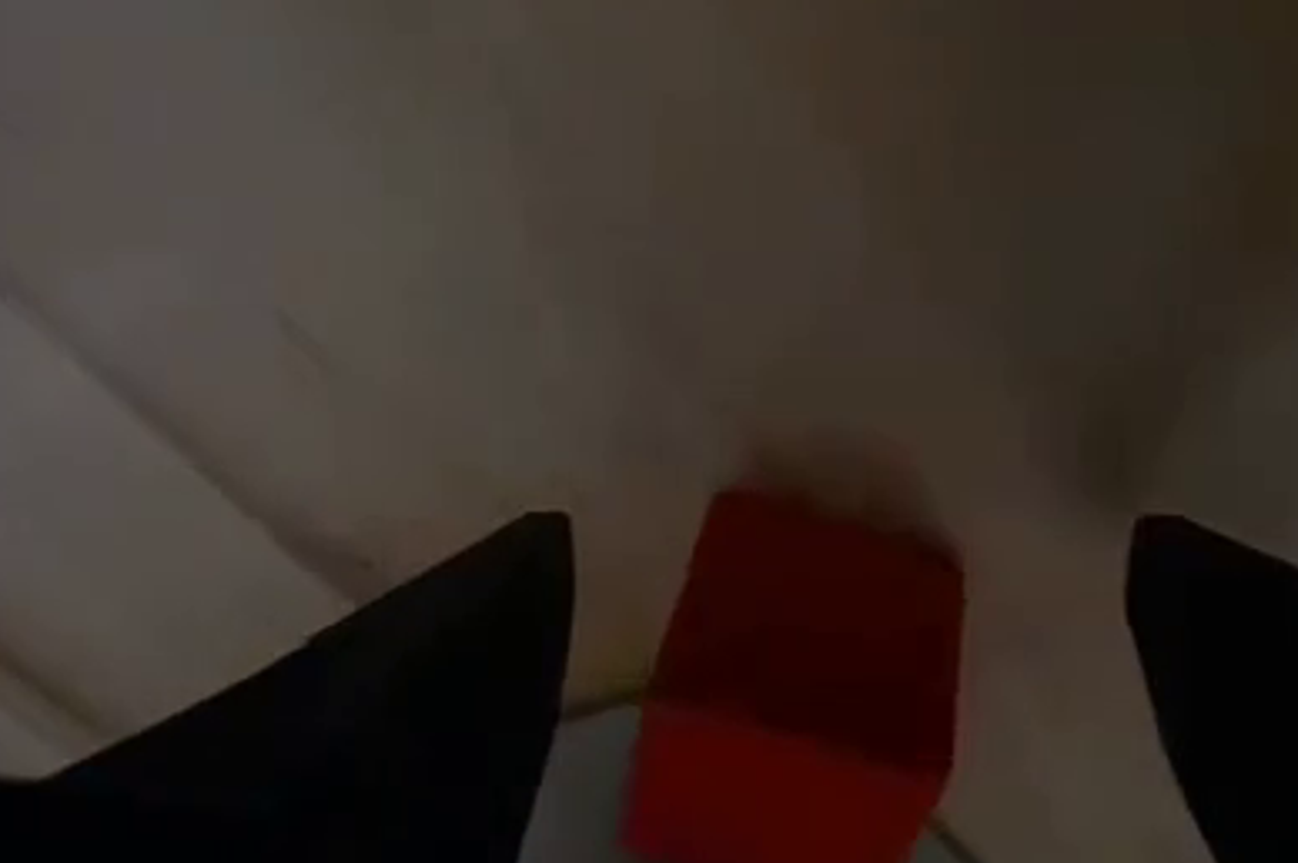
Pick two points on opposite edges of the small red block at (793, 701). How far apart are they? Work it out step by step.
Physical span ≈ 3.0 cm
Edges: (656, 655), (951, 754)
Span in the image = √((951 - 656)² + (754 - 655)²) = 311 px
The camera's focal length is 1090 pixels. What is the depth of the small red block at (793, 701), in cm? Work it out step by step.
Depth = focal length × physical span / span in the image = 1090 × 3.0 / 311 = 10.5 cm
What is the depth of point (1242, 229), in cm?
9.5
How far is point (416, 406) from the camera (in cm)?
12.8
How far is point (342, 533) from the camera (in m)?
0.145
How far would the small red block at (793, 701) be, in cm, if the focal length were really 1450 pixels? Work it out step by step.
Depth = focal length × physical span / span in the image = 1450 × 3.0 / 311 = 14.0 cm
